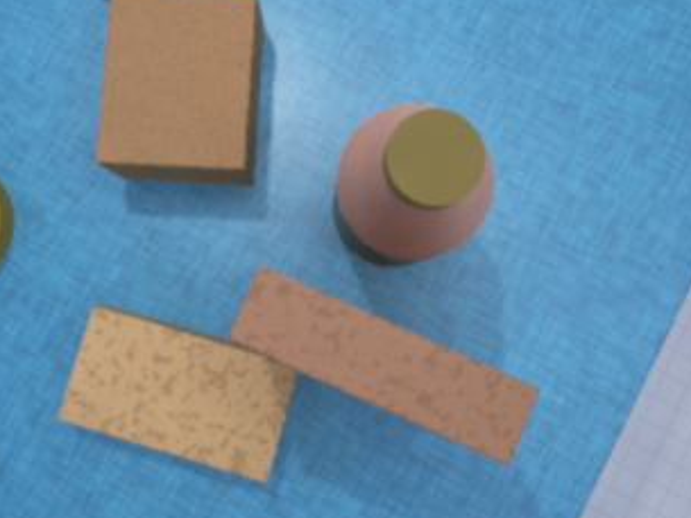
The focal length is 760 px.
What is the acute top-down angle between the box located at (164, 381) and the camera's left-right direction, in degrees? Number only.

16

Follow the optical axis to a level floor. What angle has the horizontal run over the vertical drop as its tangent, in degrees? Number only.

3

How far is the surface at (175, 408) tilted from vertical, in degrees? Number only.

90

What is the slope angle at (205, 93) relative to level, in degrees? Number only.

0

